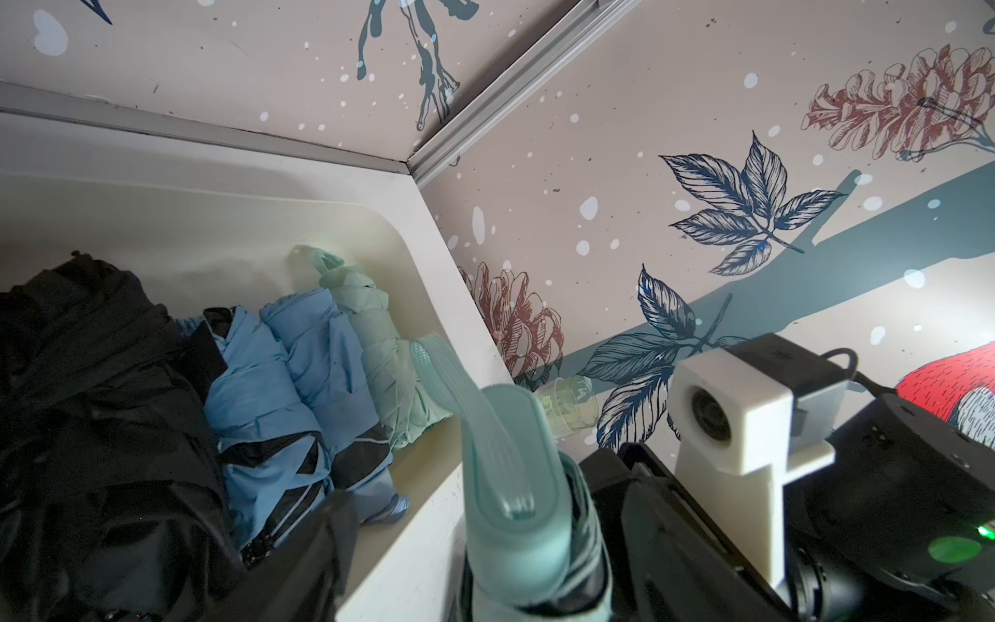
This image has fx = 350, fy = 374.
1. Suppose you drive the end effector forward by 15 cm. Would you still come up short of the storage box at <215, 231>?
yes
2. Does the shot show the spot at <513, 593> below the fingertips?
Yes.
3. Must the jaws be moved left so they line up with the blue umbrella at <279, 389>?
yes
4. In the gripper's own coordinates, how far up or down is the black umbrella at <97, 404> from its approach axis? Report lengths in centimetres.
Shift 2.2 cm down.
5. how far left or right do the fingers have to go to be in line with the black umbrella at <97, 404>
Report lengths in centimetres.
Probably 17.9 cm to the left.
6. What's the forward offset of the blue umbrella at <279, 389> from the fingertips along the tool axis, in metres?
I'd say 0.120 m.
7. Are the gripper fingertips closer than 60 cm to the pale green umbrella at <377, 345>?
yes
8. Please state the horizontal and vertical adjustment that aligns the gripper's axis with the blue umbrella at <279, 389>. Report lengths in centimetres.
Shift 14.0 cm to the left and 6.3 cm down.
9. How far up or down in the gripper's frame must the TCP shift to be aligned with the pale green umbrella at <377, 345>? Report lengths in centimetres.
Shift 8.7 cm down.
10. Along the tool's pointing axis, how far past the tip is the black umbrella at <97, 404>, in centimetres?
The black umbrella at <97, 404>: 6.0 cm.
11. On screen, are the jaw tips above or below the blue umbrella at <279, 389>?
The jaw tips appear below the blue umbrella at <279, 389> in the frame.
